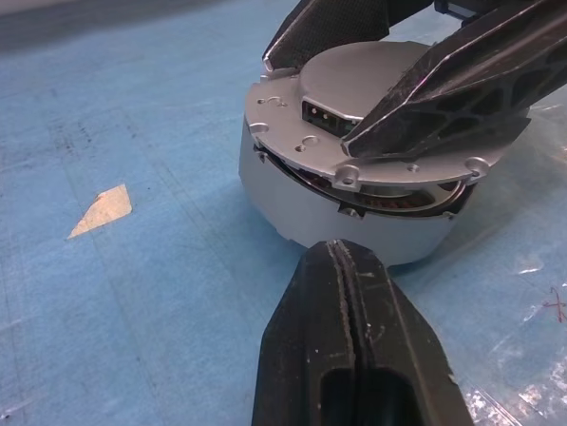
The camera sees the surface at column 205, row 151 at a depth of 212 millimeters.
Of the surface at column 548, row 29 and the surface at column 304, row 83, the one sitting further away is the surface at column 304, row 83.
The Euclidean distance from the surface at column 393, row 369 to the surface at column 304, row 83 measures 95 millimeters.
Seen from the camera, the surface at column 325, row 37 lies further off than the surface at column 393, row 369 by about 84 millimeters.
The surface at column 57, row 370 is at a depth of 123 millimeters.
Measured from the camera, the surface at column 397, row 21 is 148 millimeters away.
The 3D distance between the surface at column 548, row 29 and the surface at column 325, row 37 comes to 74 millimeters.
